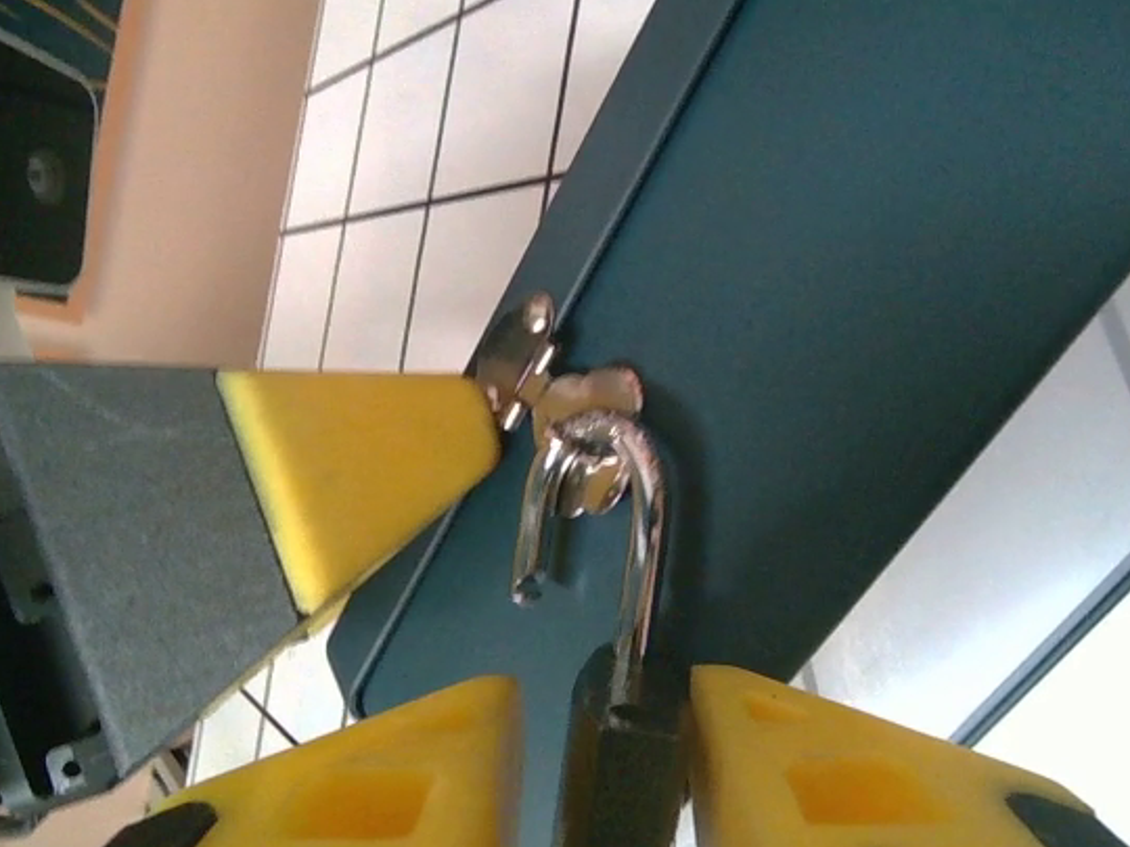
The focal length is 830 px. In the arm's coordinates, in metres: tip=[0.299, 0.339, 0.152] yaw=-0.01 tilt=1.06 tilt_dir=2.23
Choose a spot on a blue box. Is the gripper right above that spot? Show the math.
Blue box: pixel (898, 214)
Spot straight below the gripper: (1067, 680)
Gap right in the picture ≈ 0.035 m (as if seen from straight overhead; perspective puts the point's pixel left of the landing spot)
Gap up in the picture ≈ 0.052 m
Picture right, in the arm's axes = (cos(yaw), sin(yaw)) = (cos(-0.01), sin(-0.01)) = (1.000, -0.010)
Picture up, in the arm's axes = (-sin(yaw), cos(yaw)) = (0.010, 1.000)
Move = gap right × picture right + gap up × picture up = 0.035 × (1.000, -0.010) + 0.052 × (0.010, 1.000) = (0.036, 0.052) m
New position = tip + move = (0.299, 0.339) + (0.036, 0.052) = (0.335, 0.391) m
Distance to move = √(0.036² + 0.052²) = 0.063 m
Lined up (within 0.02 m)? 0.063 ≥ 0.02, so no
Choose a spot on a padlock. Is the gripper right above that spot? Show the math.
Padlock: pixel (618, 789)
Spot straight below the gripper: (1067, 680)
Gap right in the picture ≈ 0.014 m (as if seen from straight overhead; perspective puts the point's pixel left of the landing spot)
Gap up in the picture ≈ -0.006 m
Picture right, in the arm's axes = (cos(yaw), sin(yaw)) = (cos(-0.01), sin(-0.01)) = (1.000, -0.010)
Picture up, in the arm's axes = (-sin(yaw), cos(yaw)) = (0.010, 1.000)
Move = gap right × picture right + gap up × picture up = 0.014 × (1.000, -0.010) + (-0.006) × (0.010, 1.000) = (0.014, -0.006) m
New position = tip + move = (0.299, 0.339) + (0.014, -0.006) = (0.313, 0.333) m
Distance to move = √(0.014² + (-0.006)²) = 0.015 m
Lined up (within 0.02 m)? 0.015 < 0.02, so yes
